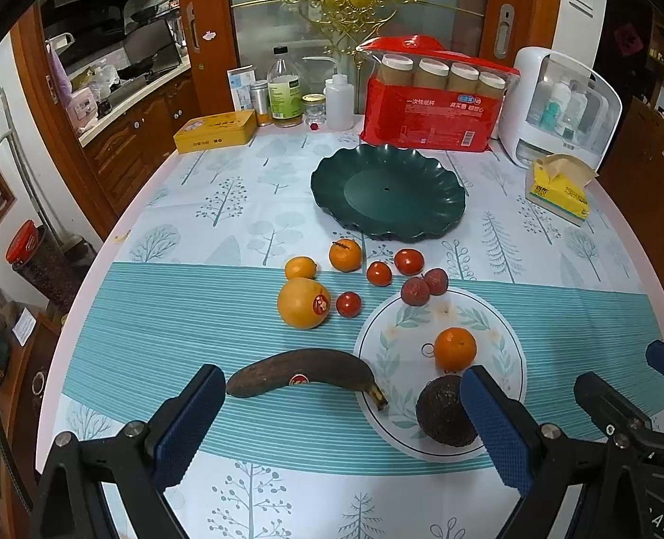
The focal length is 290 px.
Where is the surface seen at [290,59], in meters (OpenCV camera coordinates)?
(-0.091, -0.455, 0.506)

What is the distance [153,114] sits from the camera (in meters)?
1.285

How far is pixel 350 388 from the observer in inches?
10.05

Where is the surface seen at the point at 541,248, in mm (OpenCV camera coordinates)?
(335, -39, 379)

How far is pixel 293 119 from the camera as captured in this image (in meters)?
0.604

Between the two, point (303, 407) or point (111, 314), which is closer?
point (303, 407)

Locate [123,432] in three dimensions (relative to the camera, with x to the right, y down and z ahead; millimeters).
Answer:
(-63, 47, 60)

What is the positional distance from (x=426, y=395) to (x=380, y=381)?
0.192ft

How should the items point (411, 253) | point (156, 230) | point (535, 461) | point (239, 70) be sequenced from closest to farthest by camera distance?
point (535, 461), point (411, 253), point (156, 230), point (239, 70)

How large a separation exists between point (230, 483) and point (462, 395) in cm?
23.5

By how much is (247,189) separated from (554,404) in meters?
0.541

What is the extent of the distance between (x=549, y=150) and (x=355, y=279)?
51.5cm

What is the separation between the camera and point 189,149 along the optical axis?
57.2 centimetres

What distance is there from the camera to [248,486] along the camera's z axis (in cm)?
20.7

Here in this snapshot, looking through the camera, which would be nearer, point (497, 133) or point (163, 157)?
point (497, 133)

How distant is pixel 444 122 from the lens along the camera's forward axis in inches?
19.09

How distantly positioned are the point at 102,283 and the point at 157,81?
63.54 inches

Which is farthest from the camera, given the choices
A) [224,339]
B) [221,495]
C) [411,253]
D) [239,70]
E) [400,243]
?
[239,70]

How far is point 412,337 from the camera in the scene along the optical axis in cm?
29.9

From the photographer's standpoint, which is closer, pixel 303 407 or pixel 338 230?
pixel 303 407

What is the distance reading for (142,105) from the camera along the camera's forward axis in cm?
116.6

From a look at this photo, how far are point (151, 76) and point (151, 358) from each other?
6.349 ft

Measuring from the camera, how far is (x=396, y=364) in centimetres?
28.1
